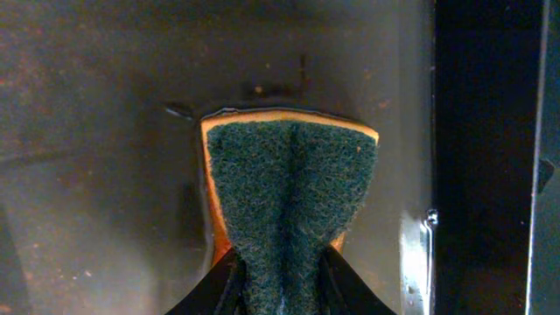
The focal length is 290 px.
Sideways and up-down adjustment to point the claw at the sponge at column 293, row 183? In mm, please. Count right and down as positive. -> [+4, -25]
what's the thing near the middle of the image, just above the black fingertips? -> a sponge with a green scouring side
depth of the sponge at column 293, row 183
In mm, please. -> 91
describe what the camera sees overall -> Close-up looking onto a dull grey, speckled surface with a rough dark green item with an orange edge near the middle. Black fingertips come in from the bottom edge, and the right side is mostly dark with a shiny highlight.
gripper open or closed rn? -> mostly closed, pinching something
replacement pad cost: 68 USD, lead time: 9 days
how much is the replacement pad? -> 68 USD
